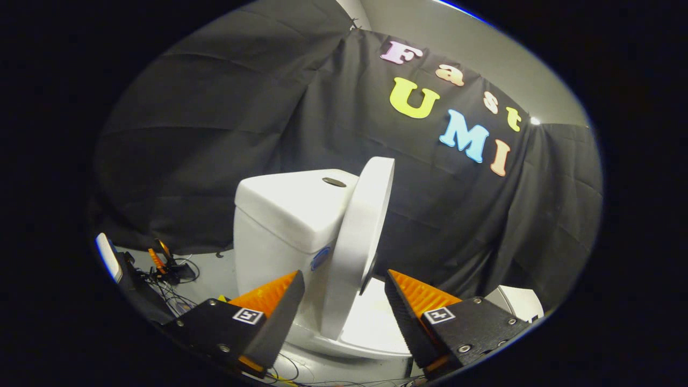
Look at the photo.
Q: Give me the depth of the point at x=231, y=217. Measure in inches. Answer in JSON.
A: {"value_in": 31.3}
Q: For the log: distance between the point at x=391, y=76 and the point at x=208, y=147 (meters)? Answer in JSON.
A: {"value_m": 1.181}
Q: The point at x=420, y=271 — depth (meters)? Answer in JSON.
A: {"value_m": 1.038}
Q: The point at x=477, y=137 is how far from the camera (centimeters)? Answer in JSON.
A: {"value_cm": 86.4}
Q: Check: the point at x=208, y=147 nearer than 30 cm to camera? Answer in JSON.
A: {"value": false}
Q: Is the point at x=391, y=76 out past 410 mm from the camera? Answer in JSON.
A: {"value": true}
